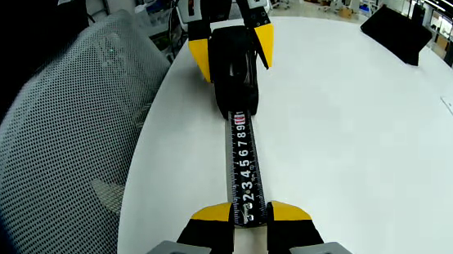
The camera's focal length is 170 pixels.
width (the tape measure) - 2.4 cm
depth of the tape measure - 11.4 cm
